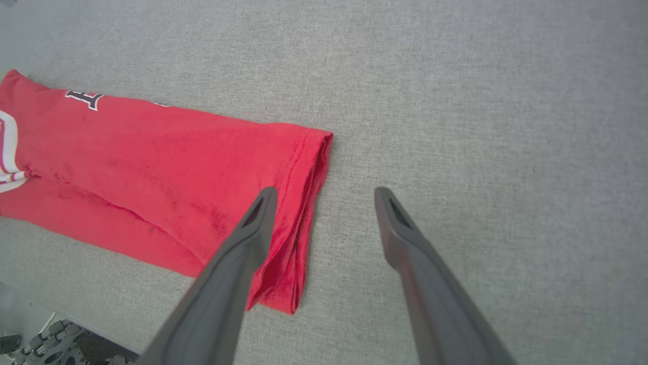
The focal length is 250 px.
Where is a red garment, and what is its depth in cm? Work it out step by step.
Position in the image: (138, 175)
Edges: (138, 259), (167, 106)
Apparent span = sqrt((167 - 138)^2 + (259 - 106)^2) = 156 px
Real span: about 13.1 cm
Distance from the camera = focal length * real span / apparent span = 250 * 13.1 / 156 = 21.0 cm
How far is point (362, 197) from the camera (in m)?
0.170
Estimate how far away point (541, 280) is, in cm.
13.8
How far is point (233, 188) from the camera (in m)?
0.187
